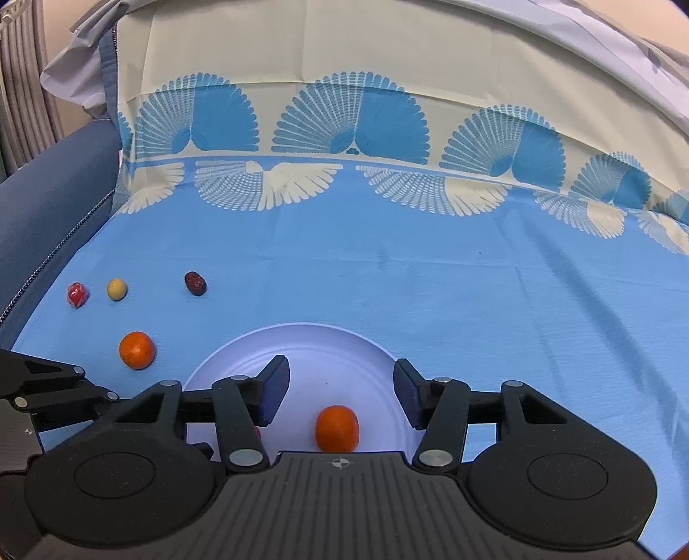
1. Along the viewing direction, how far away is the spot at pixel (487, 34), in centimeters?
The spot at pixel (487, 34) sits about 38.5 cm away.
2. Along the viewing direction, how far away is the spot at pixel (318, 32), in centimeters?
The spot at pixel (318, 32) sits about 41.0 cm away.
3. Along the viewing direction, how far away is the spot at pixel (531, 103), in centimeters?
The spot at pixel (531, 103) sits about 44.5 cm away.
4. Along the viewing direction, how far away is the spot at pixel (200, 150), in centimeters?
The spot at pixel (200, 150) sits about 52.4 cm away.
